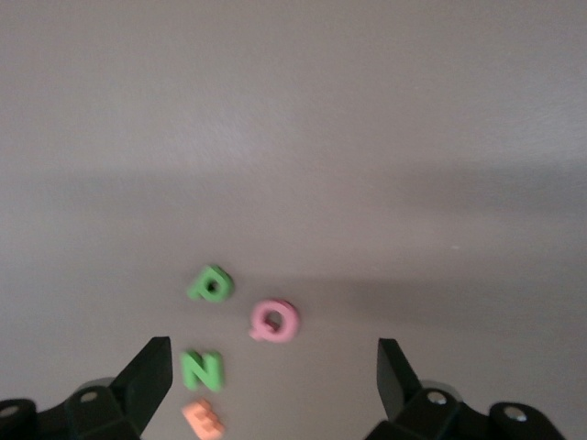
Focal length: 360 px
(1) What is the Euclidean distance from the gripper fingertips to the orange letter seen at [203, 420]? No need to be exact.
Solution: 18 centimeters
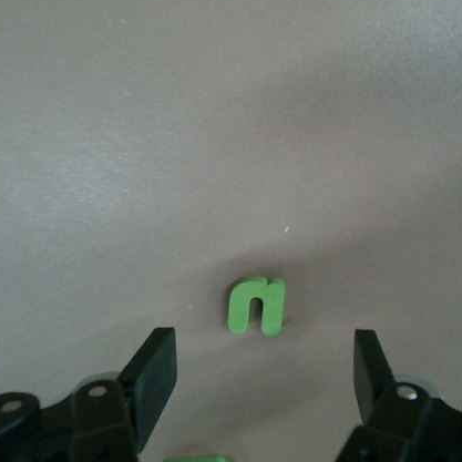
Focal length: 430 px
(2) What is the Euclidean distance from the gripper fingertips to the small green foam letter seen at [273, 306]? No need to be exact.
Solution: 3 centimeters
